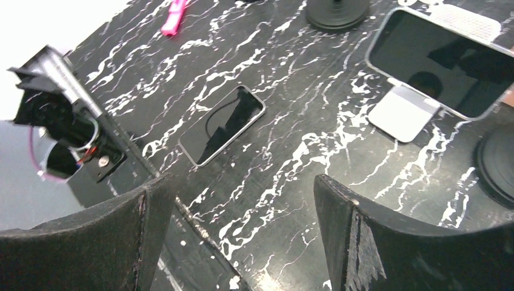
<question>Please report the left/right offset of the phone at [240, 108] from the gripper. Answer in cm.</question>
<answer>left 1.7 cm</answer>
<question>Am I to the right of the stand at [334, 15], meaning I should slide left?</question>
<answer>no</answer>
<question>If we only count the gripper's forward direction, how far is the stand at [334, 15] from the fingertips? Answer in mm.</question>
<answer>381 mm</answer>
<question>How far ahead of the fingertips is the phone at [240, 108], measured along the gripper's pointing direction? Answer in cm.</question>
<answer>24.6 cm</answer>
